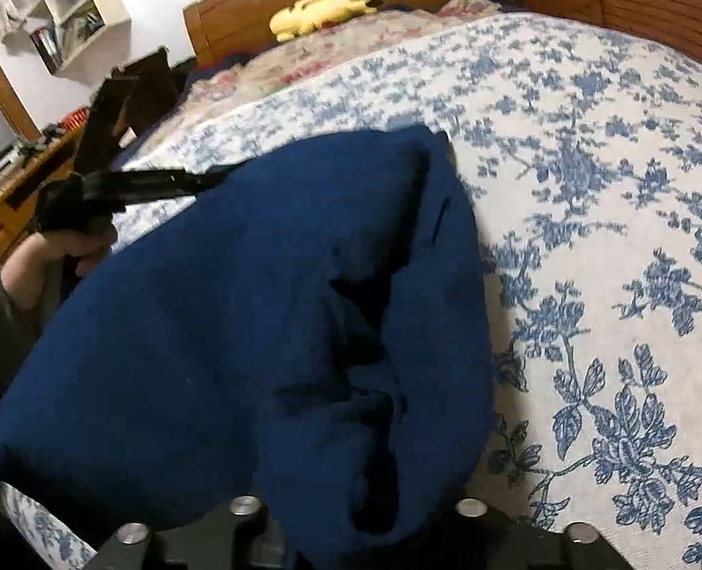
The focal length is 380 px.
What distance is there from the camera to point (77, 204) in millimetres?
214

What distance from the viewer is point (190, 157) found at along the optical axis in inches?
29.08

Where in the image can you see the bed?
(665,290)

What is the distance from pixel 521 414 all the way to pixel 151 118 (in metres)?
1.79

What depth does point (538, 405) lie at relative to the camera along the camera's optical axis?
0.15 m

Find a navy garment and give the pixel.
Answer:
(237, 322)

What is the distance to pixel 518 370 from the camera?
163 mm

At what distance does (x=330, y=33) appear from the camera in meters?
1.38

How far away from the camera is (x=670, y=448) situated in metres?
0.11

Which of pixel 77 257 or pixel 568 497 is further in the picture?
pixel 77 257

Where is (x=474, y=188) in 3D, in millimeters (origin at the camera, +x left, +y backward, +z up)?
(-97, -288, 80)

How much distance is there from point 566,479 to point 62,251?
33.4 centimetres

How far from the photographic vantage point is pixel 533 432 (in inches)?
5.46

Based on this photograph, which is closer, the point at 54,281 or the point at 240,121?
the point at 54,281

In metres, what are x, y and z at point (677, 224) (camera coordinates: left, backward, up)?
(-0.219, -0.186, 0.052)

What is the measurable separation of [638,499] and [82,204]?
0.35 m

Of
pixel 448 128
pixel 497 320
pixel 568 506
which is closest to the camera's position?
pixel 568 506

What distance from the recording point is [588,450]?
0.404 ft
